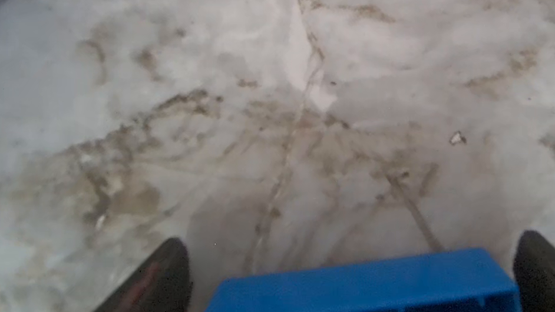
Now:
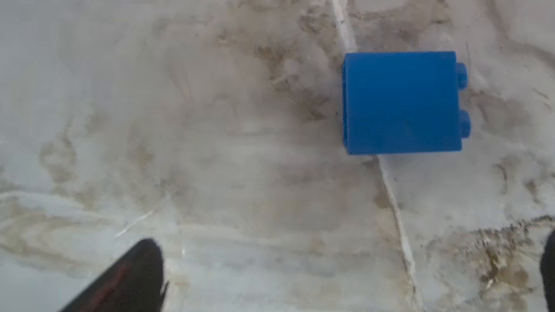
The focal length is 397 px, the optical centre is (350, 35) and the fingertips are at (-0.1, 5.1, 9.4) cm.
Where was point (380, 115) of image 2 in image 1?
out of view
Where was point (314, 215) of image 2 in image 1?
out of view
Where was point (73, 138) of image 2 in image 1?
out of view
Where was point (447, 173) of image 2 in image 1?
[5, 77]
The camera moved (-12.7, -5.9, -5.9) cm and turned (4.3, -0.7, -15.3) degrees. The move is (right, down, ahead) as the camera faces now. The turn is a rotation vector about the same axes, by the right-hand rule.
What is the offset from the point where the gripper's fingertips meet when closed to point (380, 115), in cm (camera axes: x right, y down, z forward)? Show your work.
Same point in image 1: out of view, so can't triangulate
Estimated depth ≈ 13.4 cm
Right of the camera ≈ 1.0 cm
Down from the camera ≈ 2.5 cm
Offset = (right, down, depth) - fingertips = (1.0, 2.5, 13.4) - (-0.1, 5.1, 9.4) = (1.1, -2.6, 4.0) cm
Between the fingers? no
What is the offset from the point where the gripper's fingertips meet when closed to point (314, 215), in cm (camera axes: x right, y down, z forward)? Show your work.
Same point in image 1: out of view, so can't triangulate
Estimated depth ≈ 15.6 cm
Right of the camera ≈ -1.4 cm
Down from the camera ≈ 6.6 cm
Offset = (right, down, depth) - fingertips = (-1.4, 6.6, 15.6) - (-0.1, 5.1, 9.4) = (-1.3, 1.5, 6.2) cm
Between the fingers? no
